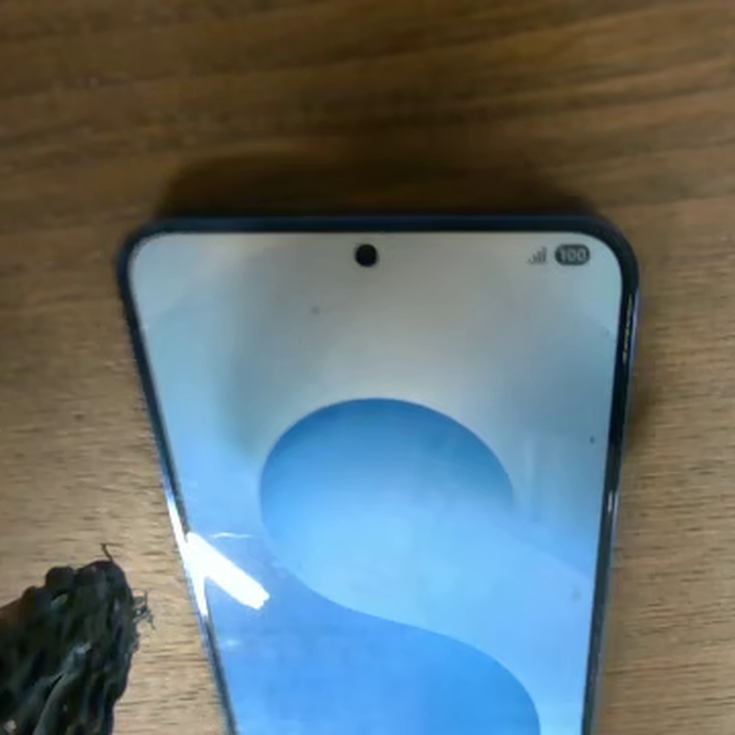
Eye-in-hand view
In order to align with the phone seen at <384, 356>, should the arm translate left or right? left
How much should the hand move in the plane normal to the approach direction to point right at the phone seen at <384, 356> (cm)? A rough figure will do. left by 1, up by 3
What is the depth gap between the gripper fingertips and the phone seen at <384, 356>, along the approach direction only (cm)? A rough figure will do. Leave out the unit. 2
